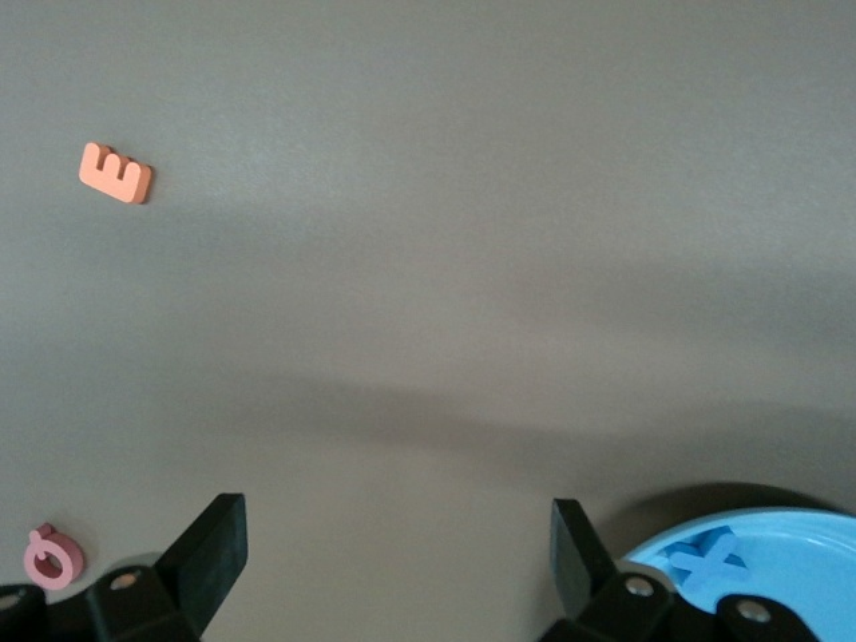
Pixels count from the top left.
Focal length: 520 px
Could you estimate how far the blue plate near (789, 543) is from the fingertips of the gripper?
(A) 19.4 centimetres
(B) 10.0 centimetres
(A)
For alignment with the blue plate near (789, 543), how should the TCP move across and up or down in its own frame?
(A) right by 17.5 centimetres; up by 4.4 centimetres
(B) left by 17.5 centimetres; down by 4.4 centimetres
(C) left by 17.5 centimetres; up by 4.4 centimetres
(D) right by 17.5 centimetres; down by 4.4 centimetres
(D)
